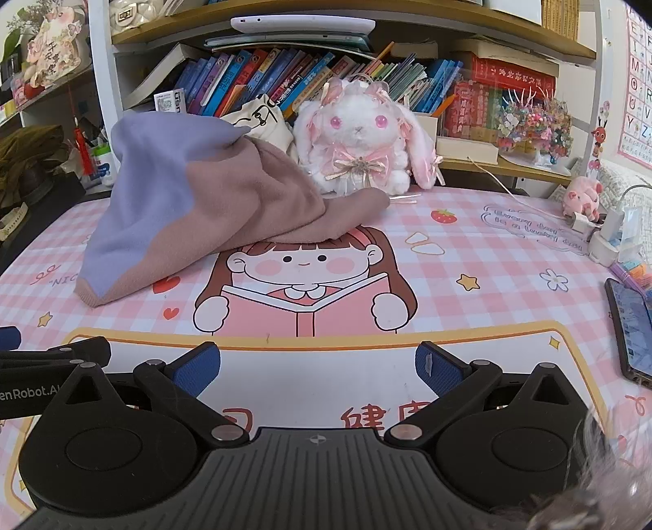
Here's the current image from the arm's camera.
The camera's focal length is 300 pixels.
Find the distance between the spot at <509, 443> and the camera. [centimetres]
From the lens, the spot at <509, 443> is about 4.5 cm away.
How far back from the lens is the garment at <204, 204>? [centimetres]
In camera coordinates, the garment at <204, 204> has a depth of 31.4 cm.
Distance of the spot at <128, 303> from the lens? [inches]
The range from the camera to the spot at <128, 303> is 11.0 in.
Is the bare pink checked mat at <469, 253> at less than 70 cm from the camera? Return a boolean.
True
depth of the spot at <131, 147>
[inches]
The camera is separated from the spot at <131, 147> by 12.8 in.
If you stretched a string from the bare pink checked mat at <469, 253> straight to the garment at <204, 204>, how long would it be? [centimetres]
The bare pink checked mat at <469, 253> and the garment at <204, 204> are 30.7 cm apart.
